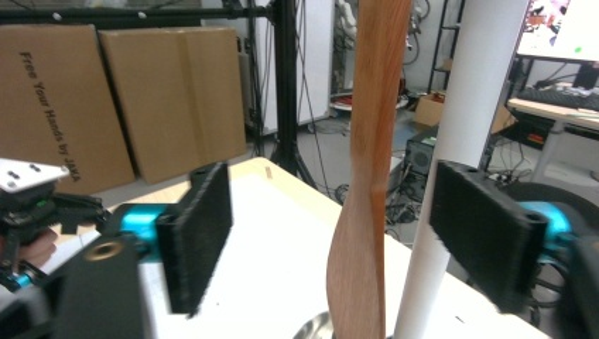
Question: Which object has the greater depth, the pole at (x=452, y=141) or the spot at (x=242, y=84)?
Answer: the spot at (x=242, y=84)

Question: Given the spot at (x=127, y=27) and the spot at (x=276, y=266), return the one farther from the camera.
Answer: the spot at (x=127, y=27)

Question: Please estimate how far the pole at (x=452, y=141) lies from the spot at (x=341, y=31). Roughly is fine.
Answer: 10 feet

